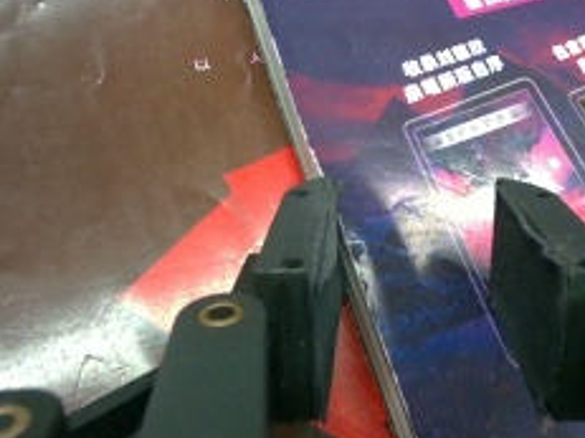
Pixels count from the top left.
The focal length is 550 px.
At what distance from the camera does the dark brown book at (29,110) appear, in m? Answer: 0.119 metres.
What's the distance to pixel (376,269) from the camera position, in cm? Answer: 9.4 centimetres.
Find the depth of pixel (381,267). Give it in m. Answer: 0.094 metres.
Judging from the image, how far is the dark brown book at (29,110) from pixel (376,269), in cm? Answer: 7.8 centimetres.
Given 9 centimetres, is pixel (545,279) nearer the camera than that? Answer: Yes.
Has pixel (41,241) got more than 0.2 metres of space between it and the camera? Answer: No.
